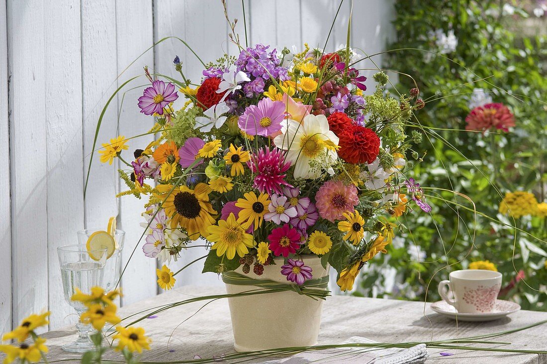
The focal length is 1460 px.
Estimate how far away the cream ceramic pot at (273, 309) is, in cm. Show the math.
Endpoints: (228, 303), (323, 303)
Actual size ≈ 13.2 cm
Size in pixels = 323 - 228 = 95 px
Distance from the camera = focal length × actual size / size in pixels = 1460 × 13.2 / 95 = 202.9 cm
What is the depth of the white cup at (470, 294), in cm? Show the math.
Endpoints: (438, 289), (500, 289)
Actual size ≈ 9.5 cm
Size in pixels = 500 - 438 = 62 px
Distance from the camera = focal length × actual size / size in pixels = 1460 × 9.5 / 62 = 223.7 cm
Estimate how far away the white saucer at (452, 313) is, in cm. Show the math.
Endpoints: (432, 310), (520, 309)
Actual size ≈ 13.4 cm
Size in pixels = √((520 - 432)² + (310 - 309)²) = 88 px
Distance from the camera = focal length × actual size / size in pixels = 1460 × 13.4 / 88 = 222.3 cm
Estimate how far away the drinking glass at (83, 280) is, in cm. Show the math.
Endpoints: (79, 244), (84, 352)
Actual size ≈ 15.4 cm
Size in pixels = √((84 - 79)² + (352 - 244)²) = 108 px
Distance from the camera = focal length × actual size / size in pixels = 1460 × 15.4 / 108 = 208.2 cm
